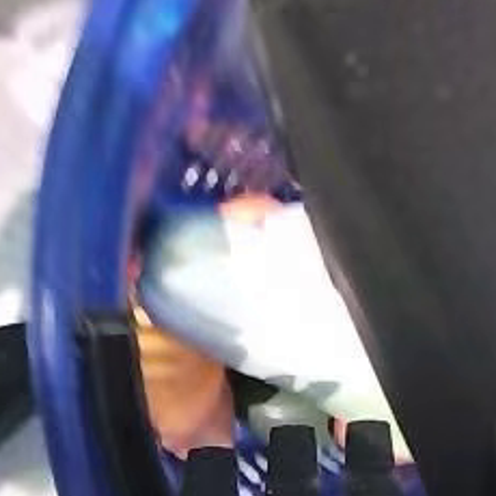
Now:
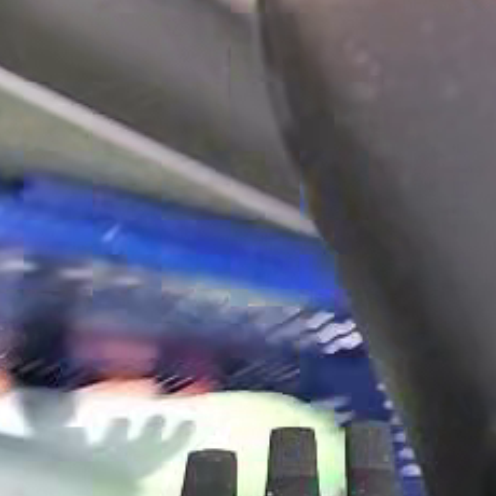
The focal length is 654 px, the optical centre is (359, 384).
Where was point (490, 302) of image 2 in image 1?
moved
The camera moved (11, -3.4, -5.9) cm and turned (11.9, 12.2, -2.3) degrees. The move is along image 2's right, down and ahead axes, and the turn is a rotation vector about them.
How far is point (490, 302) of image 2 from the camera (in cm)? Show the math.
Same point in image 1: it moved, so can't triangulate
Depth by eye ≈ 5.5 cm
